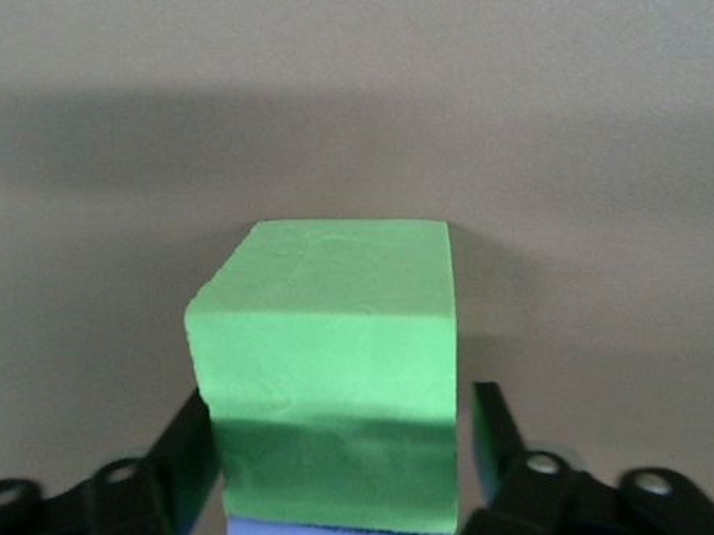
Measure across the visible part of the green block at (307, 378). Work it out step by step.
Physical size: about 6.0 cm
Opposite edges: (197, 379), (456, 377)
Size in the image = sqrt((456 - 197)^2 + (379 - 377)^2) = 259 px
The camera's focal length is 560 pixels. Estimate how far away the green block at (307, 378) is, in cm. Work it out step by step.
Depth = focal length * physical size / size in the image = 560 * 6.0 / 259 = 13.0 cm
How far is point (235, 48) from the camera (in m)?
0.167
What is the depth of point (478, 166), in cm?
17.1
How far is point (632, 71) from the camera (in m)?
0.157
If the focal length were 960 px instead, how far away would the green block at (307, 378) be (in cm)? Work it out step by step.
Depth = focal length * physical size / size in the image = 960 * 6.0 / 259 = 22.2 cm
